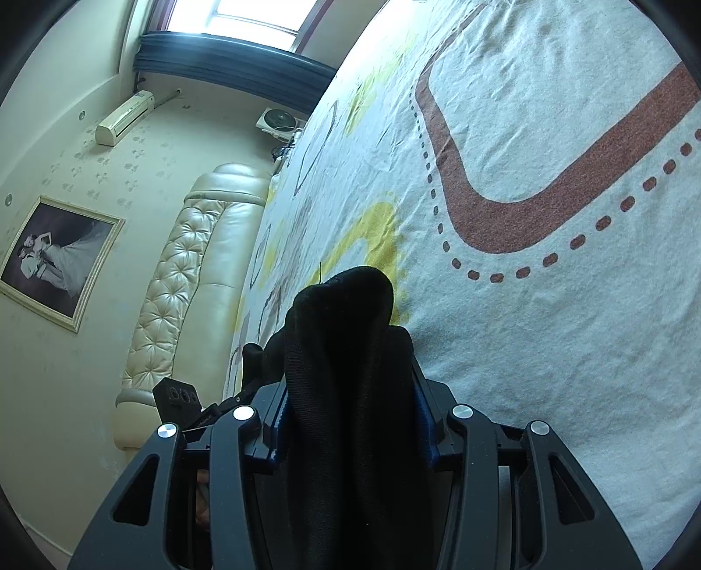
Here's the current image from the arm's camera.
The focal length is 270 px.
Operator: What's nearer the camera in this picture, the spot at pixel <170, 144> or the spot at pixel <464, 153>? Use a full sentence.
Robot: Of the spot at pixel <170, 144> and the spot at pixel <464, 153>, nearest the camera position is the spot at pixel <464, 153>.
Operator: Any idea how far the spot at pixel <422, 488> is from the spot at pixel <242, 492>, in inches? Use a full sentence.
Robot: The straight-line distance between the spot at pixel <422, 488> and the spot at pixel <242, 492> is 2.7 inches.
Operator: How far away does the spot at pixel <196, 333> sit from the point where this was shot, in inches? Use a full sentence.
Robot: From where the picture was taken, the spot at pixel <196, 333> is about 42.4 inches away.
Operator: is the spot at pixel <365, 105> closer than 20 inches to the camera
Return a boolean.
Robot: True
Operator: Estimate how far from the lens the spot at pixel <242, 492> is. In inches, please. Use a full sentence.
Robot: The distance between the lens and the spot at pixel <242, 492> is 1.8 inches.
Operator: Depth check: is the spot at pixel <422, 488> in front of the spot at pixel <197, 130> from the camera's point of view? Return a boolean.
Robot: True
